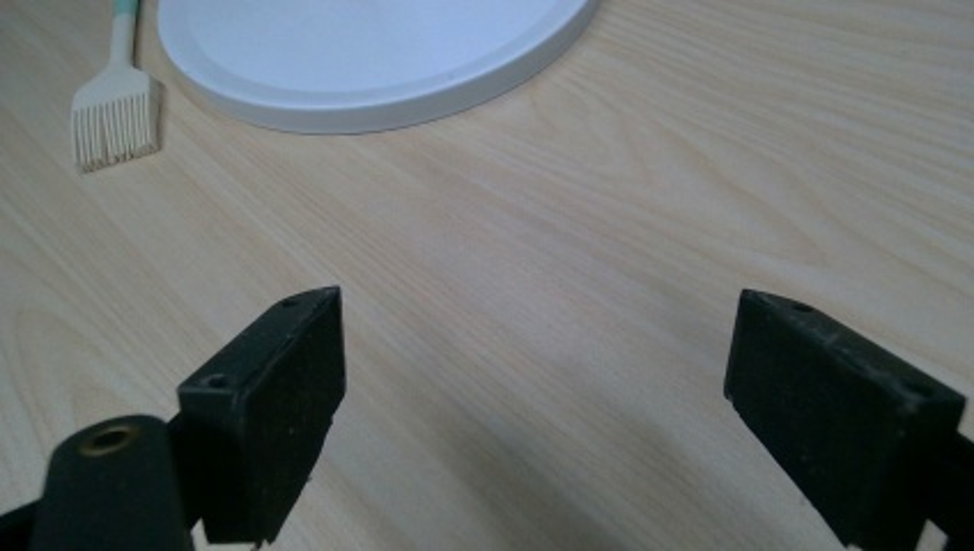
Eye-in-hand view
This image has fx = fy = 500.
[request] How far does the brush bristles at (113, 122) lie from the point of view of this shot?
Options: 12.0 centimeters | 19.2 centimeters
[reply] 19.2 centimeters
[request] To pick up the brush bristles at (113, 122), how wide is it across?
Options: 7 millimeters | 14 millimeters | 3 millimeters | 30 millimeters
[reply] 30 millimeters
